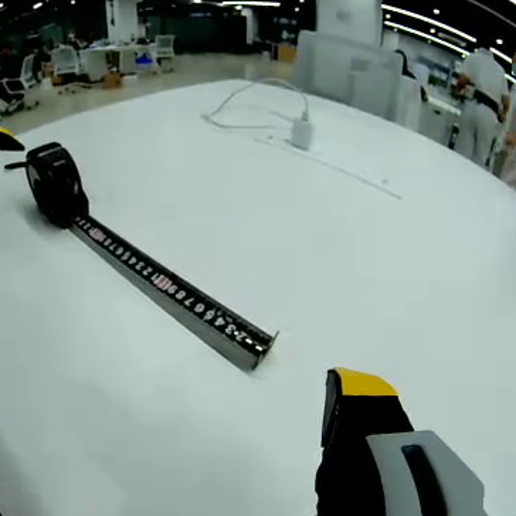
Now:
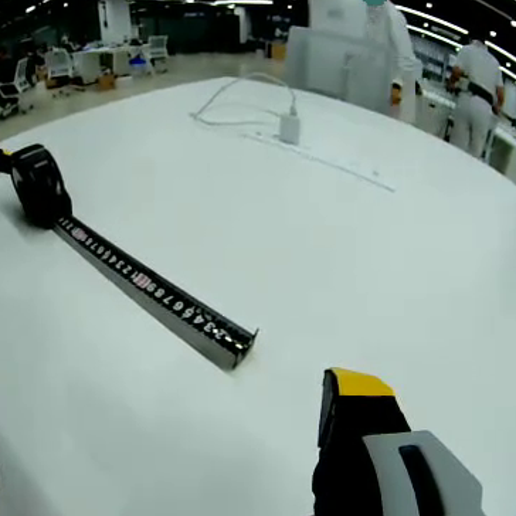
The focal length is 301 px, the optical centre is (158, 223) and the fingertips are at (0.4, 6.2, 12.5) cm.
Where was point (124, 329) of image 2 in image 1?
[144, 330]
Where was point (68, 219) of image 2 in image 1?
[85, 218]
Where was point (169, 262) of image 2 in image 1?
[188, 264]
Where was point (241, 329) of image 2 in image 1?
[261, 332]
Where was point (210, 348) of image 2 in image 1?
[231, 349]
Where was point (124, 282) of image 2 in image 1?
[144, 284]
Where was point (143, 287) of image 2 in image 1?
[164, 288]
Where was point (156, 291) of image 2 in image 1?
[177, 293]
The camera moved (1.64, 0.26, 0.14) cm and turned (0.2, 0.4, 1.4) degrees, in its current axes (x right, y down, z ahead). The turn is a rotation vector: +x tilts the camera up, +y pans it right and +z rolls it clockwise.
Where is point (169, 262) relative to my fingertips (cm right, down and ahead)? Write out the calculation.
In image 1: (188, 264)
Lens distortion: small
With the camera's turn undone = (188, 264) rotated by (-0.2, -0.4, -1.4) degrees = (187, 264)
Disparity in x = 187 − 169 = 18 px
Pixels from centre = 187 − 158 = 29 px
Depth = (focal length × move right − pixels from centre × move ahead) / disparity = (301 × 1.64 − 29 × 0.14) / 18 = (493.64 − 4.06) / 18 = 489.58 / 18 = 27.2 cm
Right of the camera = (x − centre x) × depth / focal length = (169 − 158) × 27.2 / 301 = 1.0 cm
Down from the camera = (y − centre y) × depth / focal length = (262 − 223) × 27.2 / 301 = 3.5 cm
Offset = (right, down, depth) − fingertips = (1.0, 3.5, 27.2) − (0.4, 6.2, 12.5) = (0.6, -2.7, 14.7) cm
Would the fingertips close on that exact spot? no
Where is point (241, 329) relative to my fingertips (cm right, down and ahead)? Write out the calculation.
In image 1: (261, 332)
Lens distortion: too large to triangulate
Depth by eye ≈ 19.3 cm
Right of the camera ≈ 5.8 cm
Down from the camera ≈ 7.3 cm
Offset = (right, down, depth) − fingertips = (5.8, 7.3, 19.3) − (0.4, 6.2, 12.5) = (5.4, 1.1, 6.8) cm
Would the fingertips close on that exact spot? no
